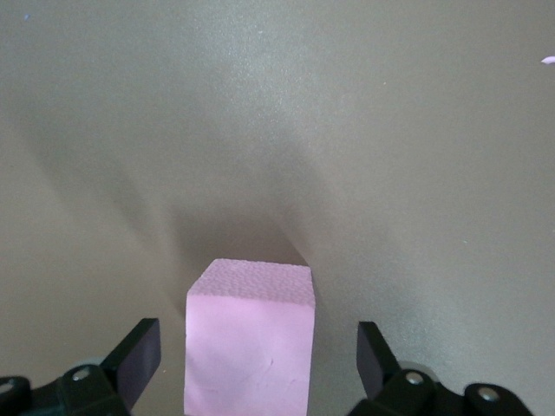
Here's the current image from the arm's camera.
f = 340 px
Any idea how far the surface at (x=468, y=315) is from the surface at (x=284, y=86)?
183 millimetres.
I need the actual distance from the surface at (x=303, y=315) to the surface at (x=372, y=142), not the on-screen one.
110 millimetres.
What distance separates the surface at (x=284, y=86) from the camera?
199 millimetres.
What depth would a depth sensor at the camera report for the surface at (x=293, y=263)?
211 millimetres.
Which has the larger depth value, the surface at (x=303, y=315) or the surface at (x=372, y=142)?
The surface at (x=372, y=142).
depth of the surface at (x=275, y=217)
208 millimetres.
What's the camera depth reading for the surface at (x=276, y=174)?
205 millimetres.
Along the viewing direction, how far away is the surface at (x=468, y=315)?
211 millimetres.
